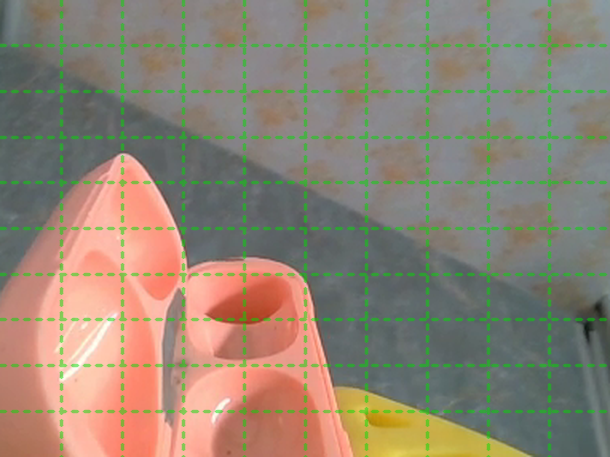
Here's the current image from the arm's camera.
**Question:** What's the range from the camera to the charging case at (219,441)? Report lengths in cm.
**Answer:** approximately 7.2 centimetres

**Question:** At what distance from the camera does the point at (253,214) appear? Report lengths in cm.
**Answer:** approximately 55.1 centimetres

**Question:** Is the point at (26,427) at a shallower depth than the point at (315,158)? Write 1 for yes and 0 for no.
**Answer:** 1

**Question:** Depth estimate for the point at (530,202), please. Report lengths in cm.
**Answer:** approximately 63.9 centimetres

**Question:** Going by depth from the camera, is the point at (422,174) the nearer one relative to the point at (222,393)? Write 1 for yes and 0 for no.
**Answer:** 0

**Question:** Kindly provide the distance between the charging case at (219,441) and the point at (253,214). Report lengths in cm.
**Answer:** approximately 48.2 centimetres

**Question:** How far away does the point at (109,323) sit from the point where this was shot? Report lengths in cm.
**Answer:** approximately 7.2 centimetres

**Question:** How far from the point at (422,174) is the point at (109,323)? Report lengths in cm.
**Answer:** approximately 59.9 centimetres

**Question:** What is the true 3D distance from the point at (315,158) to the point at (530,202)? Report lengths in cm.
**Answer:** approximately 21.8 centimetres

